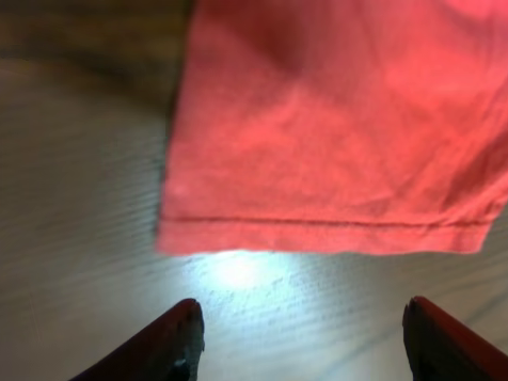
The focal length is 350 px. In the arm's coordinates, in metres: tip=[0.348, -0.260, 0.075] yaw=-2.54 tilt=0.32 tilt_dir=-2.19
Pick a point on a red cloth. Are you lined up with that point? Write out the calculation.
Red cloth: pixel (374, 111)
Spot straight below the gripper: (252, 207)
Error right in the picture ≈ 0.060 m
Error up in the picture ≈ 0.045 m
Picture right, in the arm's axes = (cos(yaw), sin(yaw)) = (cos(-2.54), sin(-2.54)) = (-0.824, -0.566)
Picture up, in the arm's axes = (-sin(yaw), cos(yaw)) = (0.566, -0.824)
Move = error right × picture right + error up × picture up = 0.060 × (-0.824, -0.566) + 0.045 × (0.566, -0.824) = (-0.024, -0.071) m
Target = tip + move = (0.348, -0.260) + (-0.024, -0.071) = (0.324, -0.331) m
Length of the move = √((-0.024)² + (-0.071)²) = 0.075 m
Lined up (within 0.02 m)? 0.075 ≥ 0.02, so no
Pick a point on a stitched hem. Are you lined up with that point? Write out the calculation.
Stitched hem: pixel (196, 235)
Spot straight below the gripper: (252, 207)
Error right in the picture ≈ -0.027 m
Error up in the picture ≈ -0.012 m
Picture right, in the arm's axes = (cos(yaw), sin(yaw)) = (cos(-2.54), sin(-2.54)) = (-0.824, -0.566)
Picture up, in the arm's axes = (-sin(yaw), cos(yaw)) = (0.566, -0.824)
Move = error right × picture right + error up × picture up = -0.027 × (-0.824, -0.566) + (-0.012) × (0.566, -0.824) = (0.015, 0.025) m
Target = tip + move = (0.348, -0.260) + (0.015, 0.025) = (0.363, -0.235) m
Length of the move = √(0.015² + 0.025²) = 0.029 m
Lined up (within 0.02 m)? 0.029 ≥ 0.02, so no
